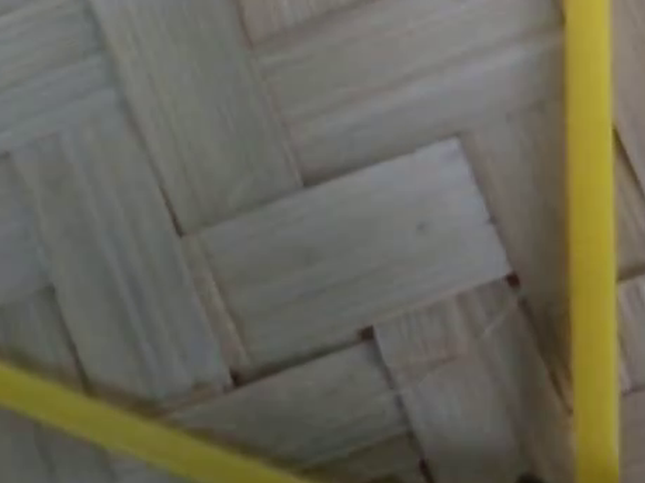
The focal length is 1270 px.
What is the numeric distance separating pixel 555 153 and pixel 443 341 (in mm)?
22

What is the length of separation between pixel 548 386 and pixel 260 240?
3.2 cm

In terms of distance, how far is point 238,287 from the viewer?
0.129 meters

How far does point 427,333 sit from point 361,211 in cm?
1.4

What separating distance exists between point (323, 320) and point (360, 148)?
0.71 inches

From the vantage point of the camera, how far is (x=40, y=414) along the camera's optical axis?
127 mm

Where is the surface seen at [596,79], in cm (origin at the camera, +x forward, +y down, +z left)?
(13.2, -1.6, -2.7)

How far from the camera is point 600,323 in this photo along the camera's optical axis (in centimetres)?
12.9

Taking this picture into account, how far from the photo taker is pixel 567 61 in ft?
0.434

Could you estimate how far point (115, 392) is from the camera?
0.128 meters

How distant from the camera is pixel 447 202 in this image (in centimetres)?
13.2

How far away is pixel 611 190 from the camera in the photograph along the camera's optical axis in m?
0.133

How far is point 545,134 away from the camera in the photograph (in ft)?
0.435

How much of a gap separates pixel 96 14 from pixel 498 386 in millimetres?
56

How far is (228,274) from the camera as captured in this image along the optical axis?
129 millimetres

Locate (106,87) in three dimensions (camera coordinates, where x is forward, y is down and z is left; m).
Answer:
(0.131, -0.016, 0.022)

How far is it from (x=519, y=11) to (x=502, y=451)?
0.145 feet

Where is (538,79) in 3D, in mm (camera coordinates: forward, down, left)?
(133, -16, -21)
